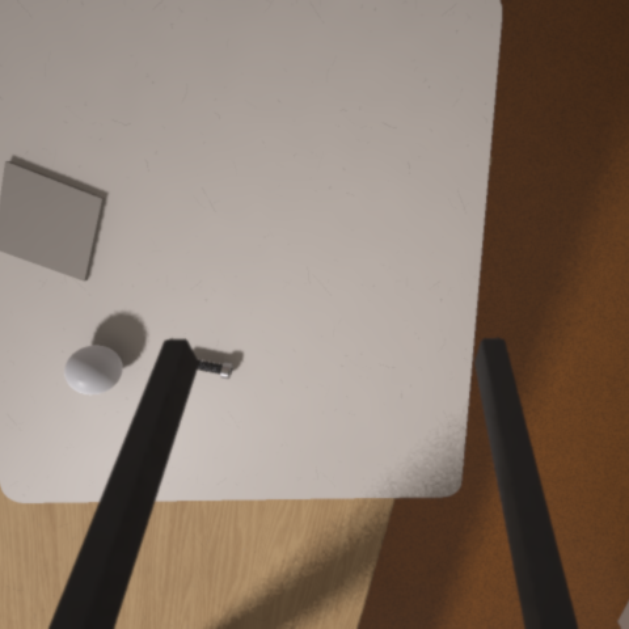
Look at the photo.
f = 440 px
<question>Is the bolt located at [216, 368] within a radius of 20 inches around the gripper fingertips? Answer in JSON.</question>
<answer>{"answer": true}</answer>
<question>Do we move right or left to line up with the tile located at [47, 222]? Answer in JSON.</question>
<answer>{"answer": "left"}</answer>
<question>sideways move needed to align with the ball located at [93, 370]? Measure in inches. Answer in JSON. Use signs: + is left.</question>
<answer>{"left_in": 6.9}</answer>
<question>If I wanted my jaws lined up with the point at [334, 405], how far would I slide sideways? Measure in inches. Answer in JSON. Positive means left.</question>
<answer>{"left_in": 0.8}</answer>
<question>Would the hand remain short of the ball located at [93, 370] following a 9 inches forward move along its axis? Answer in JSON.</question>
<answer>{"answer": false}</answer>
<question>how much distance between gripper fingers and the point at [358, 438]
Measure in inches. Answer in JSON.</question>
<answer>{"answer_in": 9.7}</answer>
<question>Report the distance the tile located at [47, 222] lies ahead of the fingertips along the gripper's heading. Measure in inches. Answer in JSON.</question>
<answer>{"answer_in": 6.4}</answer>
